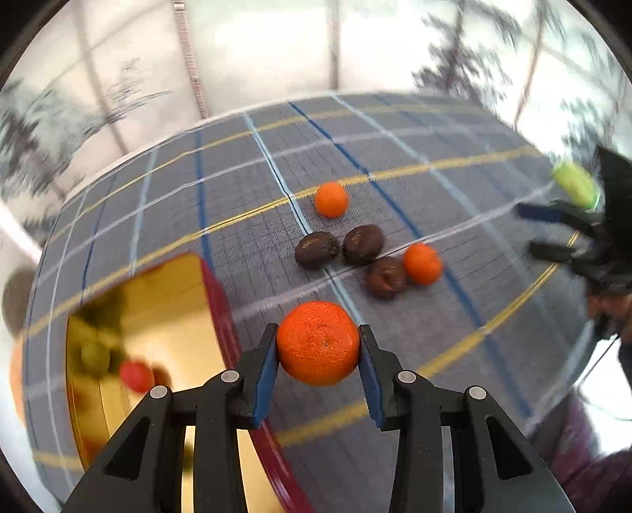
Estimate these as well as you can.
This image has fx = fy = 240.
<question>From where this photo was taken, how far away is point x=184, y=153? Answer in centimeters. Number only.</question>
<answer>35.8</answer>
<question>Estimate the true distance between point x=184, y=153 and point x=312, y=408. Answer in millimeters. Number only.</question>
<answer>439</answer>
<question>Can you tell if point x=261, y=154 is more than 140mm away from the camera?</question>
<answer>yes</answer>
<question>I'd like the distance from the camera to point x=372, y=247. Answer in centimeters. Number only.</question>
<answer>20.5</answer>
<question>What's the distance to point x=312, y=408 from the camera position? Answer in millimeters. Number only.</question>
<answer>158</answer>
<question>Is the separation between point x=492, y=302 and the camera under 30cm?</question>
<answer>yes</answer>
